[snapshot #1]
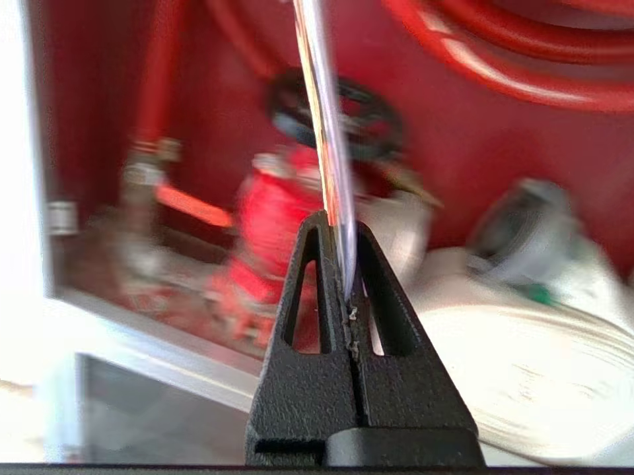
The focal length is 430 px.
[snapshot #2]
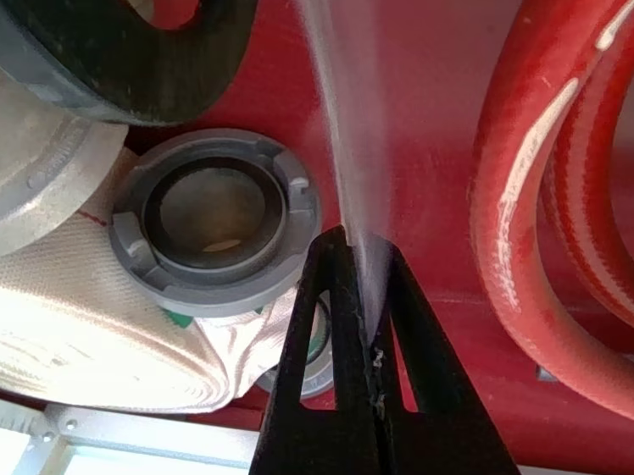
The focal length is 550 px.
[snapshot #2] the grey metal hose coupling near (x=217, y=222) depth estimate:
28.3 cm
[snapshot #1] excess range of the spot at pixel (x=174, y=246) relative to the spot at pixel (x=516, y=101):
9.7 cm
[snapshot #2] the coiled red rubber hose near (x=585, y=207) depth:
18.1 cm
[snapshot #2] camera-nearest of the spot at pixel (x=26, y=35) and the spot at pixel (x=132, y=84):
the spot at pixel (x=26, y=35)
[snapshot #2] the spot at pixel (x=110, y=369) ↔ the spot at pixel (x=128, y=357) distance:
6.5 cm
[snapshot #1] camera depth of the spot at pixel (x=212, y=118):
45.3 cm
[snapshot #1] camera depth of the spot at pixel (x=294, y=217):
36.1 cm
